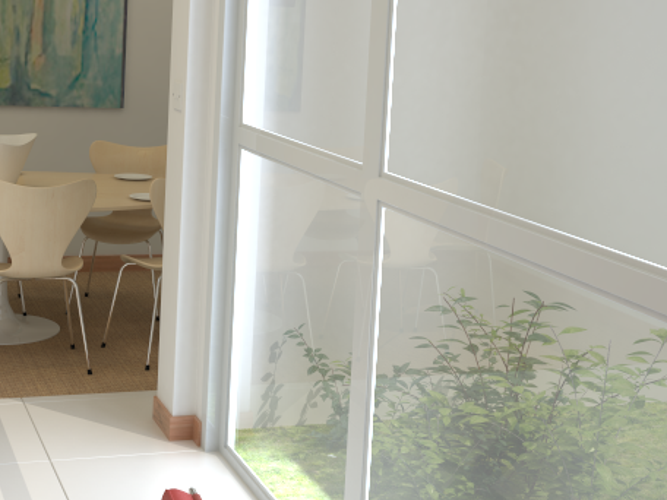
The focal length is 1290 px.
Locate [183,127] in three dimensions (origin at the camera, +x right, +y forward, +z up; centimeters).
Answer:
(-57, 492, 47)

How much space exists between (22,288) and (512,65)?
17.0ft

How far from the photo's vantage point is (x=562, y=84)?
106 inches

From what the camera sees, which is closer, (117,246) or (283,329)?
(283,329)

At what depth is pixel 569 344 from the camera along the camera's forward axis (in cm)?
271

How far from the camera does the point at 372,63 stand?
3.59m

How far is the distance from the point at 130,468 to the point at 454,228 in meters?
2.13

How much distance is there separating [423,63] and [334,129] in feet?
2.10

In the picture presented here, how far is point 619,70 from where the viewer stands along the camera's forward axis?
2505mm

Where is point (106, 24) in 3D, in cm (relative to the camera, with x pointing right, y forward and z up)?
(-139, 780, 138)

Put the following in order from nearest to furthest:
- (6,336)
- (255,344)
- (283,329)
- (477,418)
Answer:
(477,418) < (283,329) < (255,344) < (6,336)

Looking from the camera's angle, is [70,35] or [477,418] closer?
[477,418]

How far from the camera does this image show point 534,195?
2.82 meters

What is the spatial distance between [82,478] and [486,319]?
2167 millimetres

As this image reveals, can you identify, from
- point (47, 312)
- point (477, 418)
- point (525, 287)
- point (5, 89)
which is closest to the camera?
point (525, 287)

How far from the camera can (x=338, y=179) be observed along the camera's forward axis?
12.6ft

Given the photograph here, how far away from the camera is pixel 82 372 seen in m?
5.97

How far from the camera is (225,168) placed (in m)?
4.83

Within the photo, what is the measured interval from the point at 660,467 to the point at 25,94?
5.96 m

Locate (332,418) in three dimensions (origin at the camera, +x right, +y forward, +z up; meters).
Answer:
(0.00, 3.95, -0.50)

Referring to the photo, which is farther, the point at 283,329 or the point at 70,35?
the point at 70,35

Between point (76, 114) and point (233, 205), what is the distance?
10.9 ft

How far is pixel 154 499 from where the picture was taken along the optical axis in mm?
4539
